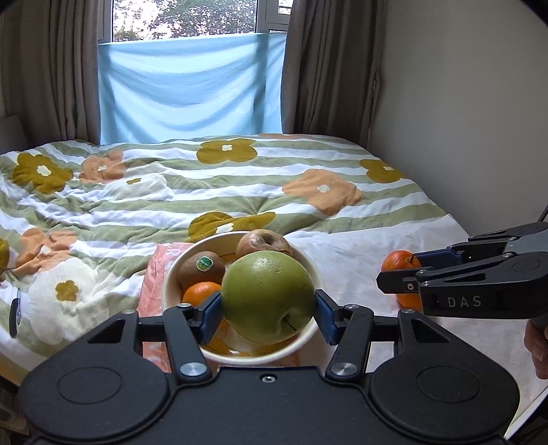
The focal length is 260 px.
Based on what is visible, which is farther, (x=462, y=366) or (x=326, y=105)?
(x=326, y=105)

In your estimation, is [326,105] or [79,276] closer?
[79,276]

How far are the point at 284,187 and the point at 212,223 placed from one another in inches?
12.35

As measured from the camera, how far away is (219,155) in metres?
1.034

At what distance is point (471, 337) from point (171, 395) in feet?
1.387

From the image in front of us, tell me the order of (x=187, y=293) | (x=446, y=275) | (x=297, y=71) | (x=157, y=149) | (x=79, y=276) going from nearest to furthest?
(x=446, y=275)
(x=187, y=293)
(x=79, y=276)
(x=157, y=149)
(x=297, y=71)

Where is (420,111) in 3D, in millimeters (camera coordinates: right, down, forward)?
(750, -628, 986)

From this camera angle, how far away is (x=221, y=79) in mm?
1266

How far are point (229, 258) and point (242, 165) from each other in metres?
0.704

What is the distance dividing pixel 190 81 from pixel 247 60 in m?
0.350

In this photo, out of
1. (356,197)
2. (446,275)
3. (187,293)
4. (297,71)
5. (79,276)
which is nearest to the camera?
(446,275)

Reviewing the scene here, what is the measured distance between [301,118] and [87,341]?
5.233ft

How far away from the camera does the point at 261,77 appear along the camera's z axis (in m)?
1.315

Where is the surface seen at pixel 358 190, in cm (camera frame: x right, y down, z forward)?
(34.1, -18.0, 91.9)

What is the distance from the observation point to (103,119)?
1.194 m

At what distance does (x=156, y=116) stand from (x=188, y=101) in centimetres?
21.0

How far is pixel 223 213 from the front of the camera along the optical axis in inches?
30.50

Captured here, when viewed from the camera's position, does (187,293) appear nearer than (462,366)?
No

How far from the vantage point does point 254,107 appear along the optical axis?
4.712 ft

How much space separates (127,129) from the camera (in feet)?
4.233

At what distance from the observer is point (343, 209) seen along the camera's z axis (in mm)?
843

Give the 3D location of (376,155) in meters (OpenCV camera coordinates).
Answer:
(0.664, -0.508, 1.416)

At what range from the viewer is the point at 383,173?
1.031m
